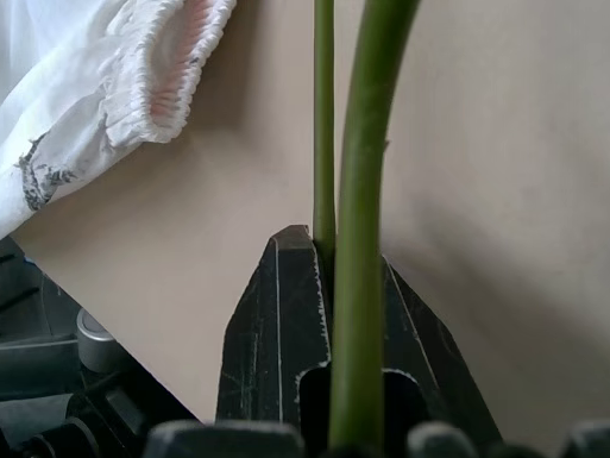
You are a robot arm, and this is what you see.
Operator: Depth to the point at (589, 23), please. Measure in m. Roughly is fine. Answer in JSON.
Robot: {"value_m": 0.09}
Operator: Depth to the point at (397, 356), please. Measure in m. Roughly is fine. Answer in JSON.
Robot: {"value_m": 0.06}
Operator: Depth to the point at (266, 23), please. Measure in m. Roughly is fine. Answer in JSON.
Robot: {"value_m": 0.14}
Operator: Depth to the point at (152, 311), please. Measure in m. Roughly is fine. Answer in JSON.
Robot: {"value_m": 0.18}
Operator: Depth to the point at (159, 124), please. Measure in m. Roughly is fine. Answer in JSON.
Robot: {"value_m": 0.14}
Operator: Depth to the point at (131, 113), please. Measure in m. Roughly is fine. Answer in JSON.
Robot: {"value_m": 0.13}
